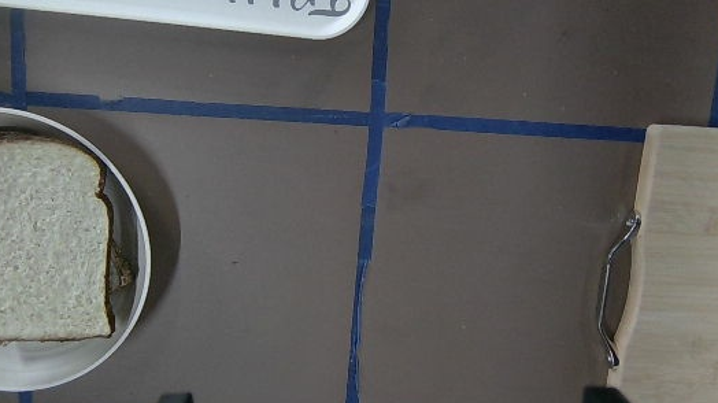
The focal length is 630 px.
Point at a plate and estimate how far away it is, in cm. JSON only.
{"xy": [15, 366], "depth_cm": 45.8}
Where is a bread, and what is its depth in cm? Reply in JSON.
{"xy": [25, 215], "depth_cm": 41.0}
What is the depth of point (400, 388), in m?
0.48
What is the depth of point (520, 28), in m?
0.43
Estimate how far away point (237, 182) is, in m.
0.45
